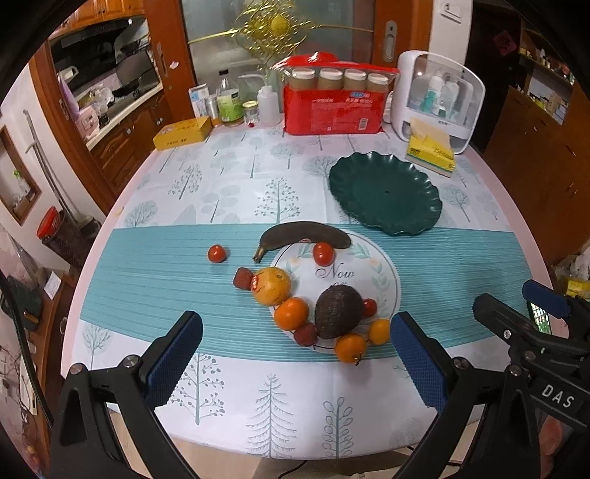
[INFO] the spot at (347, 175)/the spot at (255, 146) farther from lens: The spot at (255, 146)
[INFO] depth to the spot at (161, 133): 579 mm
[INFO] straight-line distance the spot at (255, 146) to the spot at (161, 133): 353 mm
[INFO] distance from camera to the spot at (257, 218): 405 mm
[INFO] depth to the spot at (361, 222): 364 mm
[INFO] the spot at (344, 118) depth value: 528 mm
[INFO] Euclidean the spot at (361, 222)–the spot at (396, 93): 465 mm
